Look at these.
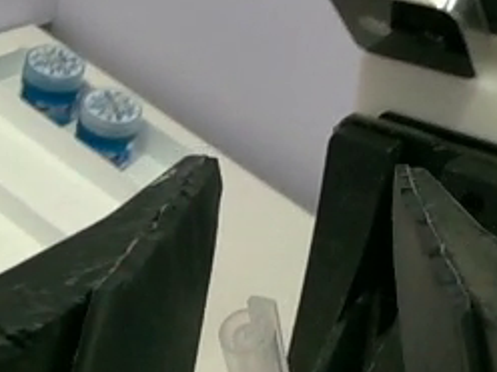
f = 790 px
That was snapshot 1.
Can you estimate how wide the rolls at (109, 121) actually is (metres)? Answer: 0.069 metres.
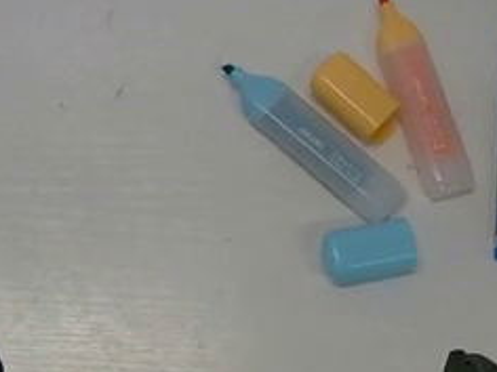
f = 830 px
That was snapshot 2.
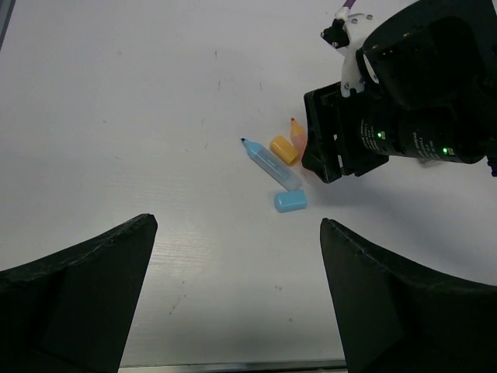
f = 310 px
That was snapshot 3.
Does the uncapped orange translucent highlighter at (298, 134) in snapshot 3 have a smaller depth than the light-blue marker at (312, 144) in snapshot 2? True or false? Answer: False.
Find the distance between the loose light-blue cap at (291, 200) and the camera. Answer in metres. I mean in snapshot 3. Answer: 0.403 metres.
